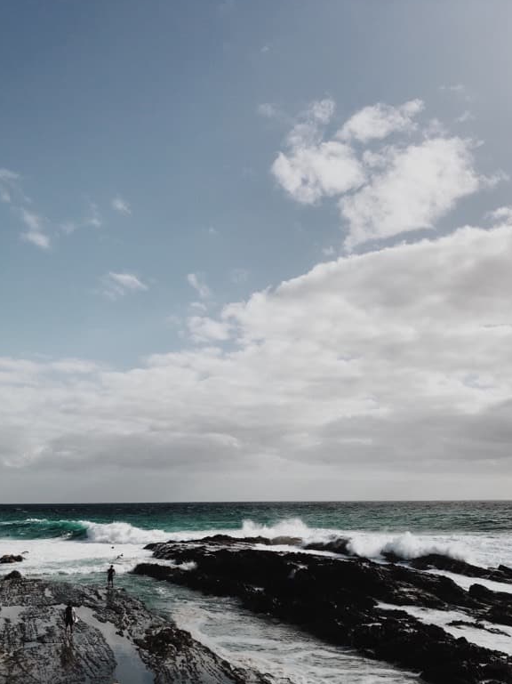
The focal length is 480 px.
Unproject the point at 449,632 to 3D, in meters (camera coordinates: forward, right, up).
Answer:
(21.31, 8.47, -12.84)

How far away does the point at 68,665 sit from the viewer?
56.9 feet

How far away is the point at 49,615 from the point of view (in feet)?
81.1

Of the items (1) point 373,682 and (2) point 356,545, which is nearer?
(1) point 373,682

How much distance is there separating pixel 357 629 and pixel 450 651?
4721 mm

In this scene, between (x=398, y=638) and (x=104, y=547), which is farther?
(x=104, y=547)

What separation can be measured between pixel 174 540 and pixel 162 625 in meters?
36.1

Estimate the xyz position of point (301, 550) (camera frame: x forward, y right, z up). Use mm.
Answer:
(46640, 4388, -20273)

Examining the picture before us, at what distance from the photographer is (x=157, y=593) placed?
31.2 m

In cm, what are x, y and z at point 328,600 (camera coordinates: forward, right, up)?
(2596, 388, -1401)

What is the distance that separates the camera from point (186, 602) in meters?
29.0

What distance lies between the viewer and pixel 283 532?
6871 cm

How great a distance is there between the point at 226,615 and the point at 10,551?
34.9m

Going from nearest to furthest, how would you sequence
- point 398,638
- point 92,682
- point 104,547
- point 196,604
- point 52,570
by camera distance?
point 92,682
point 398,638
point 196,604
point 52,570
point 104,547

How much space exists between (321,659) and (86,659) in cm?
911

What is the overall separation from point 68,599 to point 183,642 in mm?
12114

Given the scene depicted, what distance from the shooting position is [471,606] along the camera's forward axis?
26.8 meters

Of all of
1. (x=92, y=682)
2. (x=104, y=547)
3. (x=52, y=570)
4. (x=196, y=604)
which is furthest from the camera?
(x=104, y=547)

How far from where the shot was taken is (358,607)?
996 inches

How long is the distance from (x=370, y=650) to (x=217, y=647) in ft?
20.8

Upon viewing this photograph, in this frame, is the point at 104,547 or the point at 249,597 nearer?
the point at 249,597

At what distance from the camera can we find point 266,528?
78.8 m

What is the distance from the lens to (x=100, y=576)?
36.8 m
